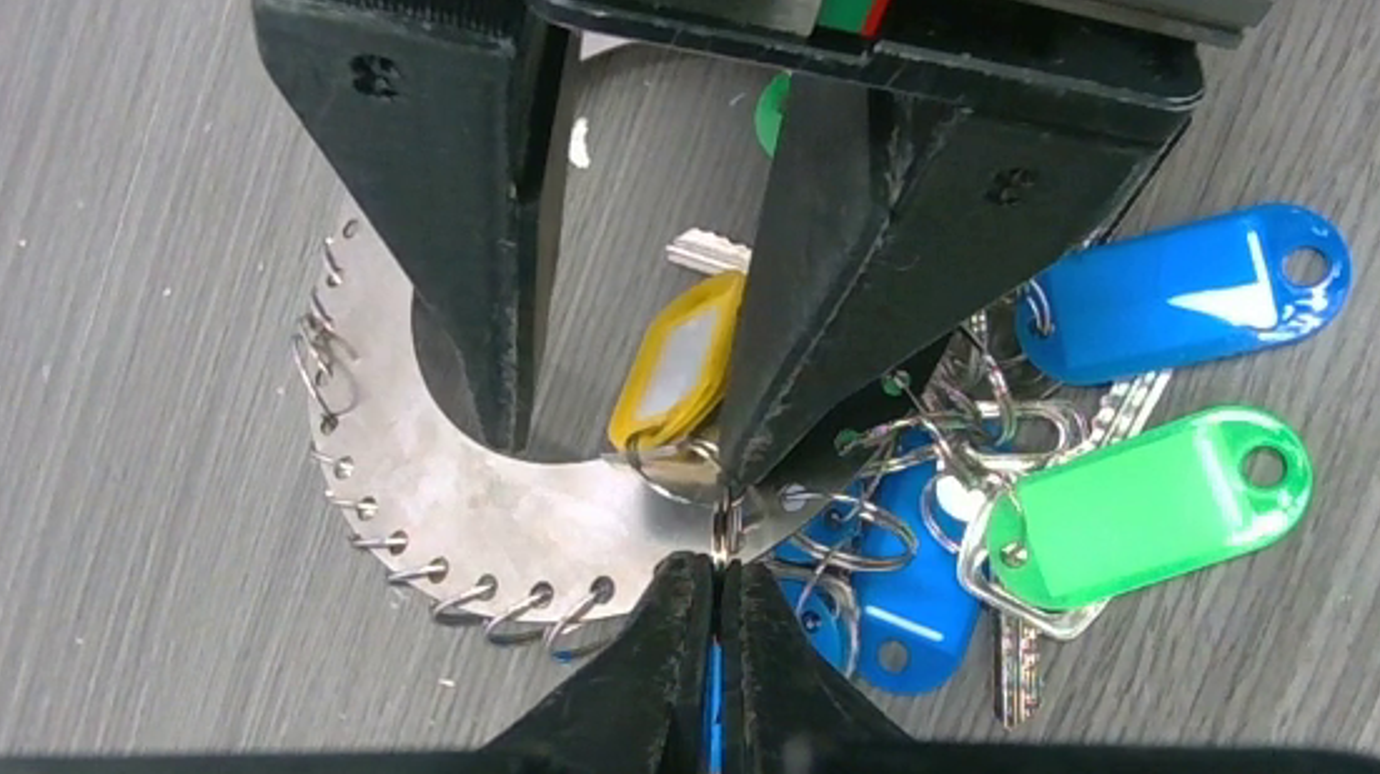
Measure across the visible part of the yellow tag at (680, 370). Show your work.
Actual span ~ 3.1 cm
Edge pixels: (649, 446), (721, 273)
Span in pixels = sqrt((721 - 649)**2 + (446 - 273)**2) = 187 px
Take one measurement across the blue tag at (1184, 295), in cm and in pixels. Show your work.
Actual span ~ 2.1 cm
Edge pixels: (1167, 228), (1201, 362)
Span in pixels = sqrt((1201 - 1167)**2 + (362 - 228)**2) = 138 px
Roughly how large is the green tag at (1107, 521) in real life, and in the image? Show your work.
Actual span ~ 4.8 cm
Edge pixels: (990, 560), (1306, 455)
Span in pixels = sqrt((1306 - 990)**2 + (560 - 455)**2) = 333 px
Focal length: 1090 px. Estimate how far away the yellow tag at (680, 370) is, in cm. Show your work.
Distance from the camera = focal length * actual span / span in pixels = 1090 * 3.1 / 187 = 18.1 cm
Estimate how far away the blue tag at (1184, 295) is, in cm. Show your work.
Distance from the camera = focal length * actual span / span in pixels = 1090 * 2.1 / 138 = 16.6 cm
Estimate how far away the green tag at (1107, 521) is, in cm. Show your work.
Distance from the camera = focal length * actual span / span in pixels = 1090 * 4.8 / 333 = 15.7 cm
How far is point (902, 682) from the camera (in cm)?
17.9
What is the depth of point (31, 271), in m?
0.313
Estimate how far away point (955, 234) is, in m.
0.104
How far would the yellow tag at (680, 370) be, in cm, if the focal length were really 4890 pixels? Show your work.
Distance from the camera = focal length * actual span / span in pixels = 4890 * 3.1 / 187 = 81.1 cm
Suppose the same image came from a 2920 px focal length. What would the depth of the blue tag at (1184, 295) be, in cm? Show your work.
Distance from the camera = focal length * actual span / span in pixels = 2920 * 2.1 / 138 = 44.4 cm
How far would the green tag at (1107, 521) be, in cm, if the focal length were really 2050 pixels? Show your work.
Distance from the camera = focal length * actual span / span in pixels = 2050 * 4.8 / 333 = 29.5 cm
